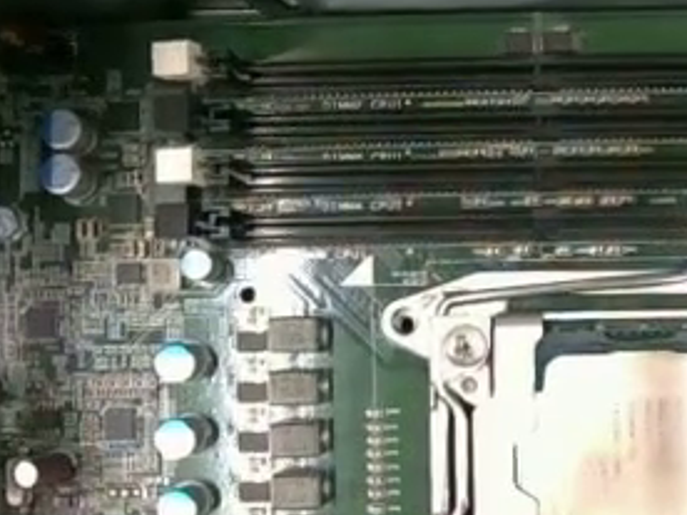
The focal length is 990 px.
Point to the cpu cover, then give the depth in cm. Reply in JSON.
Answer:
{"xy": [633, 317], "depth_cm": 18.7}

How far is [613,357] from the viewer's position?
0.609 ft

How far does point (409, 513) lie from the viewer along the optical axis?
0.197m

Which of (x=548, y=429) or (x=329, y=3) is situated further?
(x=329, y=3)

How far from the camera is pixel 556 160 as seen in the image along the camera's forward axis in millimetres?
197

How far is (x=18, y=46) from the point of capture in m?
0.220

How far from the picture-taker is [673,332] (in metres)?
0.189

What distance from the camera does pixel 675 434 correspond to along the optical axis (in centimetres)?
18.2

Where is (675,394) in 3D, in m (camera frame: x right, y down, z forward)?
(0.064, 0.026, 0.183)

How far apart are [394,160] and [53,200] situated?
0.234ft

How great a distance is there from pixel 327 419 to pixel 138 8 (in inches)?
3.60

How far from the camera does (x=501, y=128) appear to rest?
0.653 feet

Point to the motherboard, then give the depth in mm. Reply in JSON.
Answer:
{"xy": [6, 190], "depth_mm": 218}

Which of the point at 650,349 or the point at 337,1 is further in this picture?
the point at 337,1

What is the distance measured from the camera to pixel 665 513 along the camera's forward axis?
0.181m

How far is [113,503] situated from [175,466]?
15 mm

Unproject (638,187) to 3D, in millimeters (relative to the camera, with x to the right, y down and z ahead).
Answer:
(59, -14, 194)

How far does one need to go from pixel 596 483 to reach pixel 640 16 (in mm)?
94
